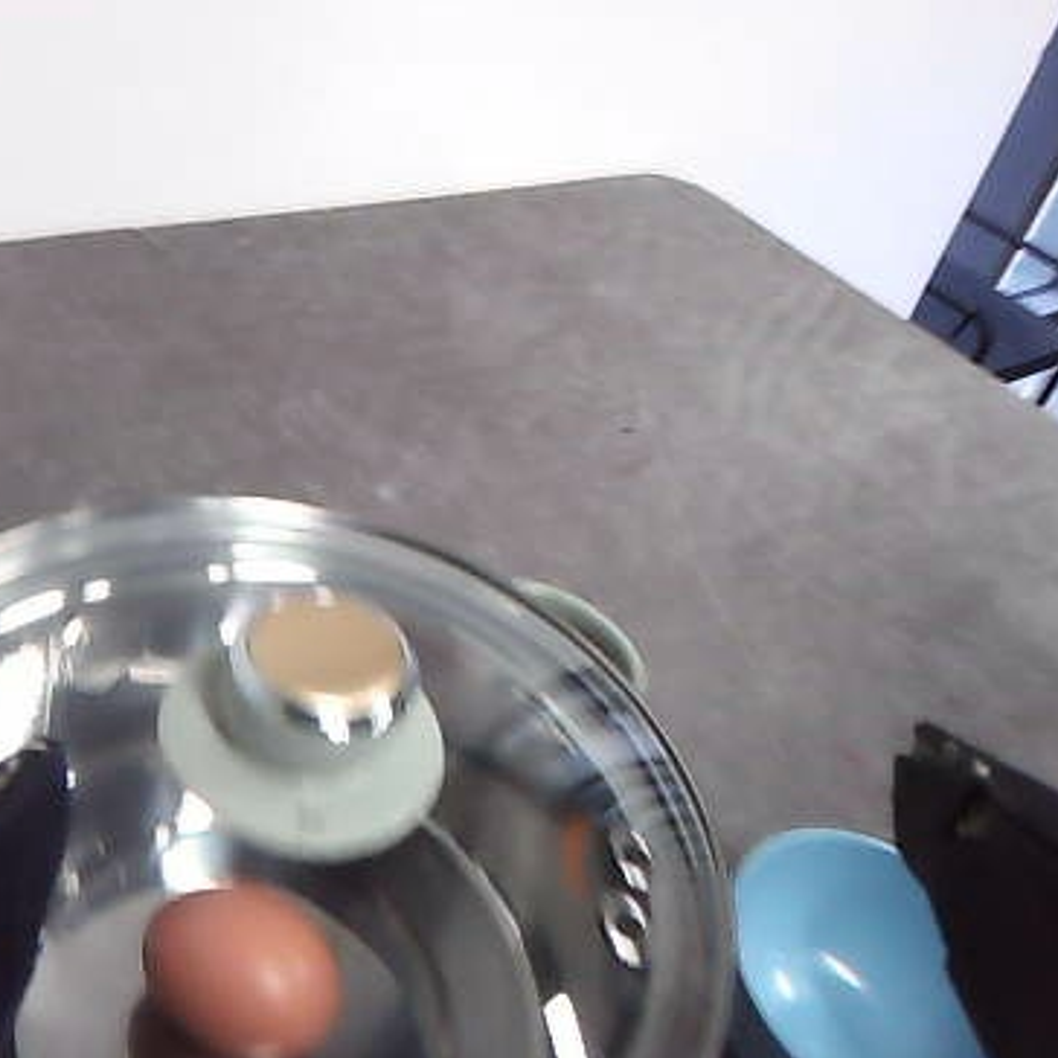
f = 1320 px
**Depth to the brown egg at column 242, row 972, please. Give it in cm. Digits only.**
36

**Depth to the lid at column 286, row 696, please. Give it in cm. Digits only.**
30

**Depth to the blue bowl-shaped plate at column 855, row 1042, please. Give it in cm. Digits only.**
48

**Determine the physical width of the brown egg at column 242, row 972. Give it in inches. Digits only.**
2

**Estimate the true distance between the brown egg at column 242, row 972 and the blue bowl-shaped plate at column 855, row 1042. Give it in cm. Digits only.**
24

